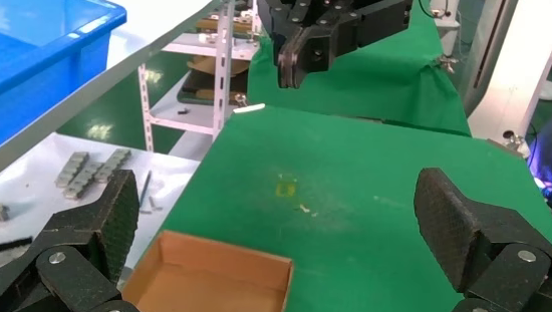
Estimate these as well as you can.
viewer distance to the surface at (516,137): 78.7 in
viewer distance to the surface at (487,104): 76.9 in
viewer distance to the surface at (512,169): 34.5 in
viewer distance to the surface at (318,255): 24.9 in
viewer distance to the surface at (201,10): 24.9 in
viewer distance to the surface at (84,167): 36.8 in
